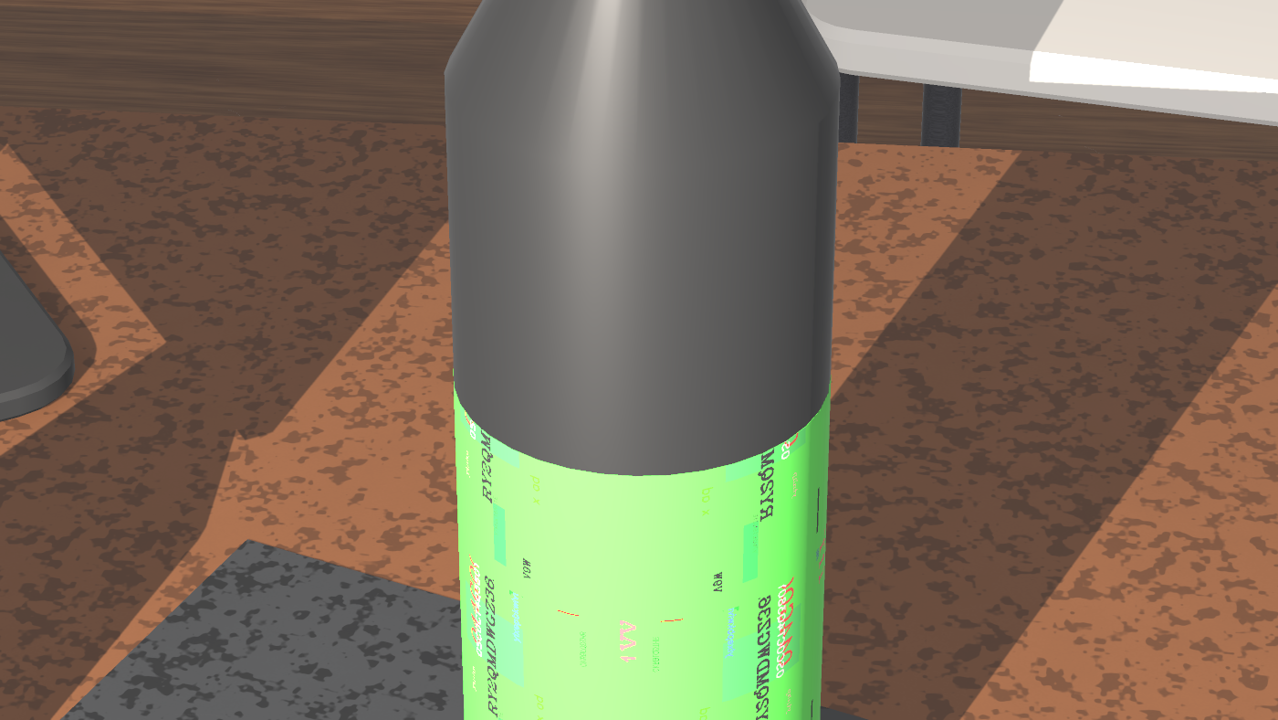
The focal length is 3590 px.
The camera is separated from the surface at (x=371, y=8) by 320.9 centimetres.
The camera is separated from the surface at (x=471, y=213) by 78.9 centimetres.
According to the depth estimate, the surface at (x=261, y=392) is 112.3 centimetres from the camera.
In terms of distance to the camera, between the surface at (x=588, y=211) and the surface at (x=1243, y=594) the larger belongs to the surface at (x=1243, y=594).
